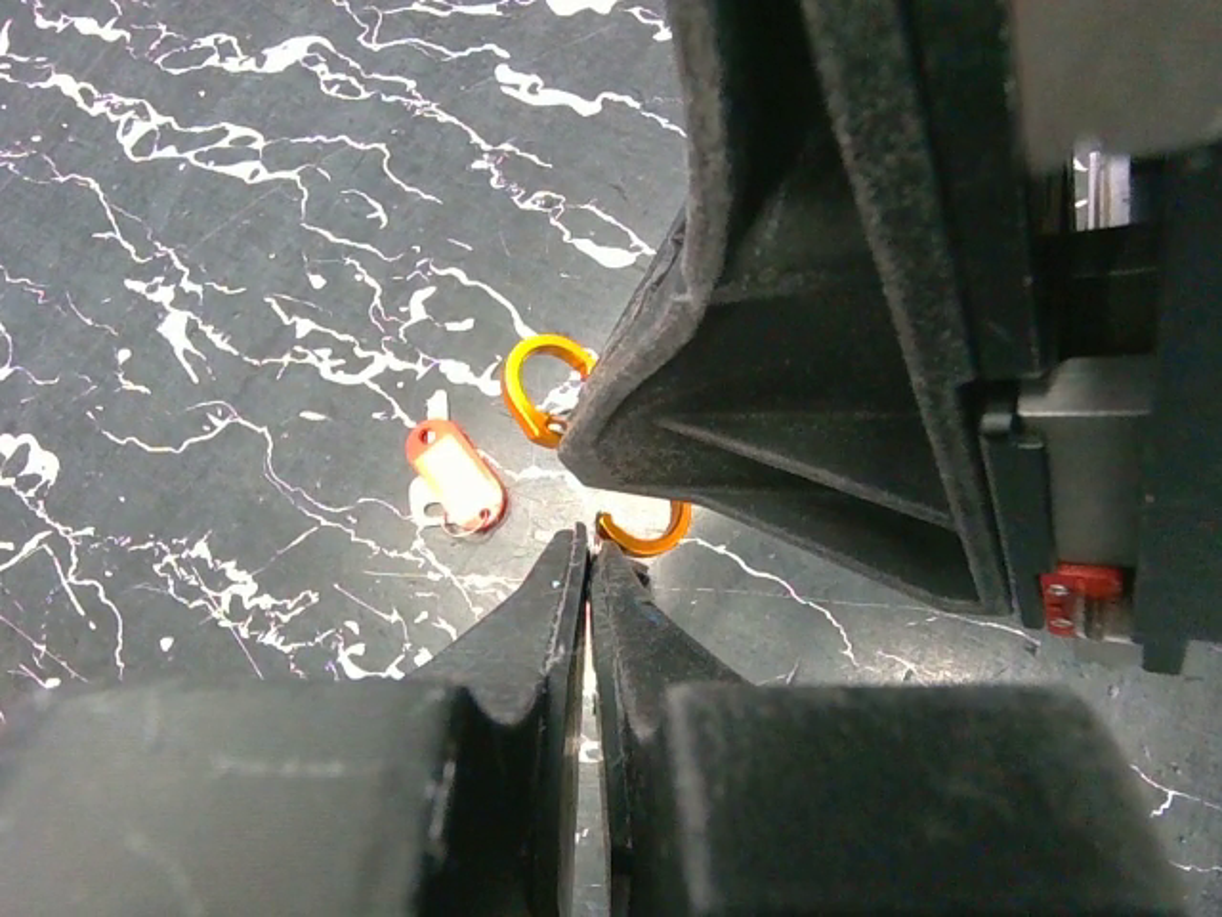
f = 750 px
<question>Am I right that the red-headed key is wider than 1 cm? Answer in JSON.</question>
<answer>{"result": true}</answer>
